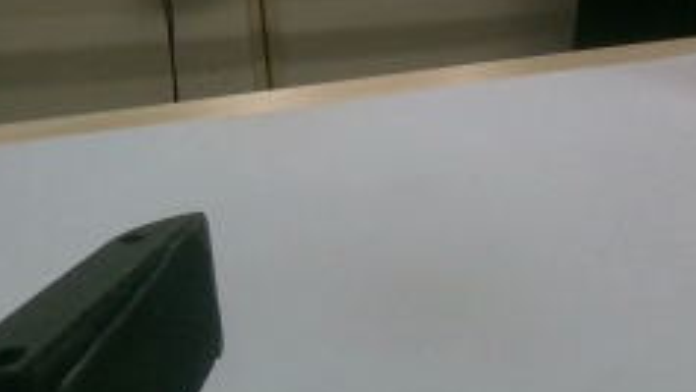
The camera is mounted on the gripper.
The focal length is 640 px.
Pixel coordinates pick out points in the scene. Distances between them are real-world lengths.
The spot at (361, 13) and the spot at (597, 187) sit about 133.1 cm from each other.
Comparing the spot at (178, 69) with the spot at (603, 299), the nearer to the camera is the spot at (603, 299).
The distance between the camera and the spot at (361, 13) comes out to 158.3 cm.
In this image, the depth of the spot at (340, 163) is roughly 36.6 cm.
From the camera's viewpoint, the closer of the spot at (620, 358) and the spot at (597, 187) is the spot at (620, 358).
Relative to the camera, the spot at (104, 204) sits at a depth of 33.4 cm.
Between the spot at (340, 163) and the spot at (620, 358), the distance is 19.4 cm.
